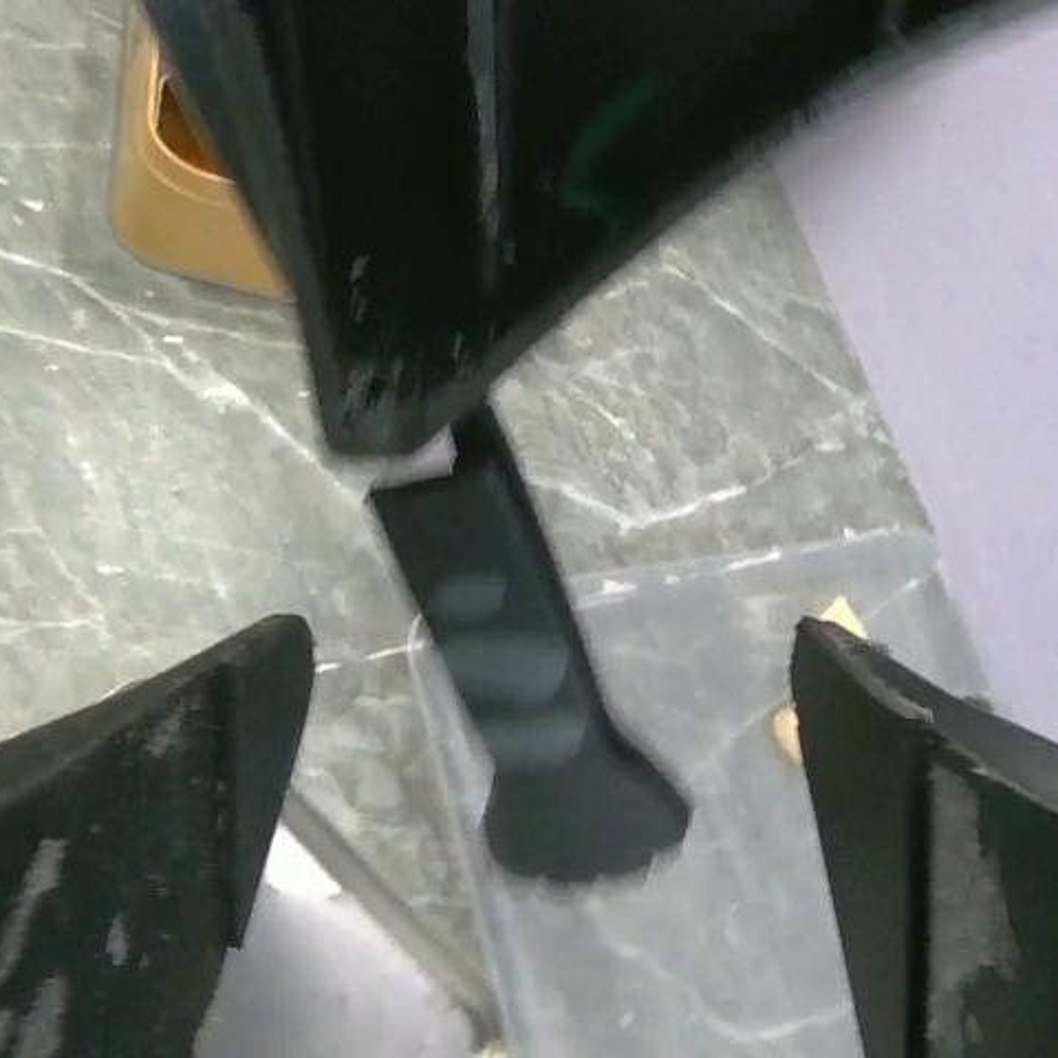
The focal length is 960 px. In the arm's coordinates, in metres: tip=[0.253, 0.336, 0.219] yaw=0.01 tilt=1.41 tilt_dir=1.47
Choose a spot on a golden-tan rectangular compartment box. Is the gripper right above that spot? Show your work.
Golden-tan rectangular compartment box: pixel (177, 214)
Going straight down, the gripper lands at: (494, 677)
Gap right in the image ~ -0.059 m
Gap up in the image ~ 0.208 m
Image right, in the arm's axes = (cos(yaw), sin(yaw)) = (cos(0.01), sin(0.01)) = (1.000, 0.010)
Image up, in the arm's axes = (-sin(yaw), cos(yaw)) = (-0.010, 1.000)
Move = gap right * image right + gap up * image up = -0.059 * (1.000, 0.010) + 0.208 * (-0.010, 1.000) = (-0.061, 0.207) m
New position = tip + move = (0.253, 0.336) + (-0.061, 0.207) = (0.192, 0.543) m
Length of the move = sqrt((-0.061)**2 + 0.207**2) = 0.216 m
Lined up (within 0.02 m)? 0.216 >= 0.02, so no
